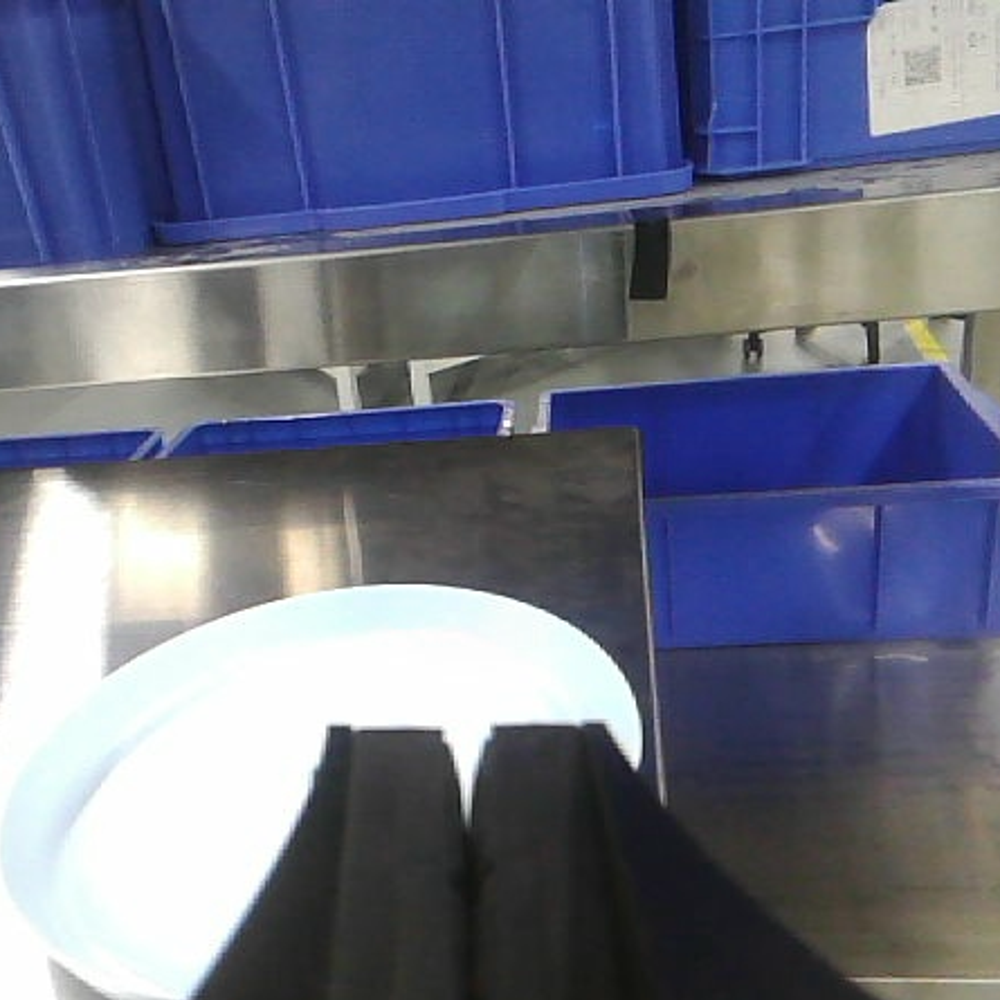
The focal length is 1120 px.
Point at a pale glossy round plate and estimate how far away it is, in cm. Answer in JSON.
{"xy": [149, 821], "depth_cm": 34.2}
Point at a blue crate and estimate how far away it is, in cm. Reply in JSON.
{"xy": [828, 504], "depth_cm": 105.2}
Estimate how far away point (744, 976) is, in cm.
7.6
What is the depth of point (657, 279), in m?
0.547
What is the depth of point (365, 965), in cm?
8.2
